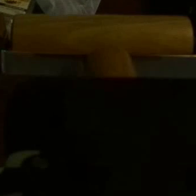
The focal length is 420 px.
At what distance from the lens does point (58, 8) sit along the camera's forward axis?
1.532 feet

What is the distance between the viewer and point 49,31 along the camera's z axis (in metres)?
0.21

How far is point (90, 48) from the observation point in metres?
0.21

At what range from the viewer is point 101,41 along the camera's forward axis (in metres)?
0.21

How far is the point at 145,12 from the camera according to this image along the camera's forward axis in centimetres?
48.5

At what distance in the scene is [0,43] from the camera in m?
0.36

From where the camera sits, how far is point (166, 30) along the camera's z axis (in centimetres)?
21.1
